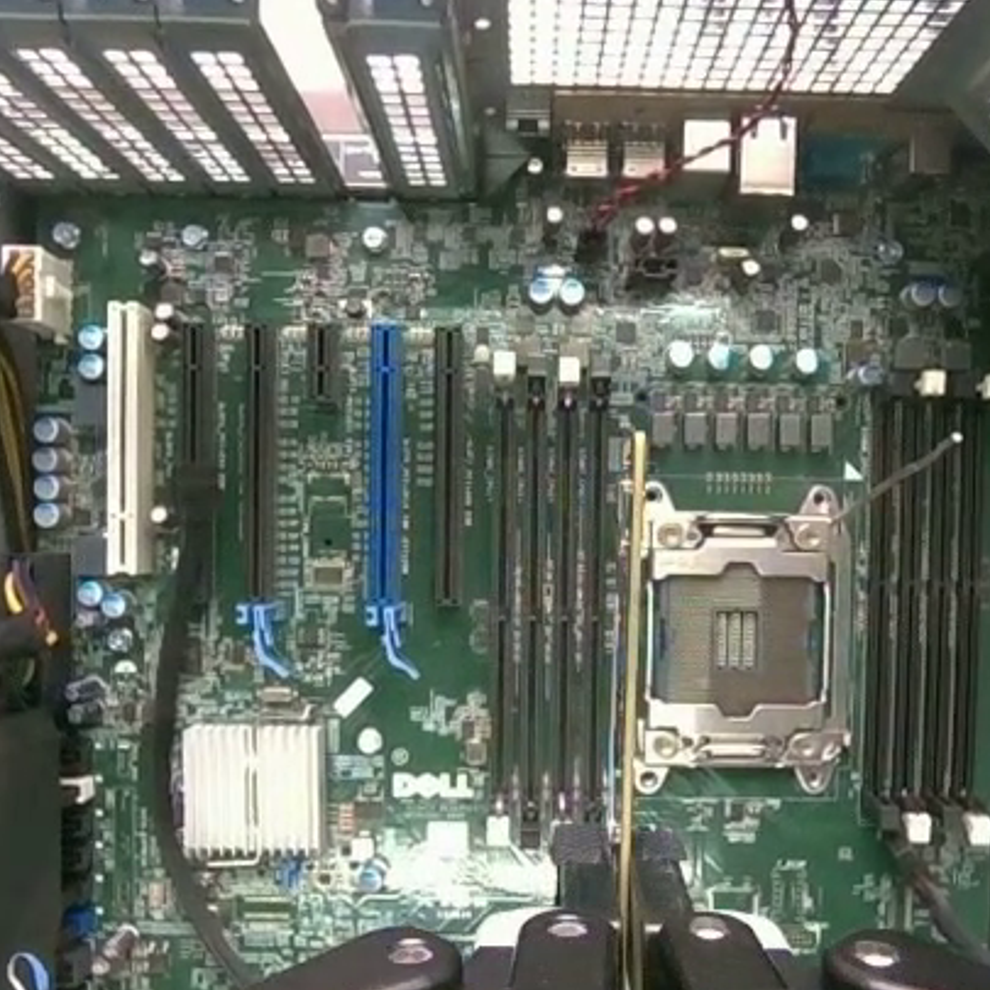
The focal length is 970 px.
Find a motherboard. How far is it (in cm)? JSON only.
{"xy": [419, 387], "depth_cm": 31.7}
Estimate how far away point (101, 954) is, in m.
0.31
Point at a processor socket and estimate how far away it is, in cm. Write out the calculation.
Location: (749, 590)
Endpoints: (741, 767), (745, 513)
Span in the image = sqrt((745 - 741)^2 + (767 - 513)^2) = 254 px
Actual span: about 8.4 cm
Distance = focal length * actual span / span in the image = 970 * 8.4 / 254 = 32.1 cm
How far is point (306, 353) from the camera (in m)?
0.31
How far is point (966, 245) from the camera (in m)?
0.32
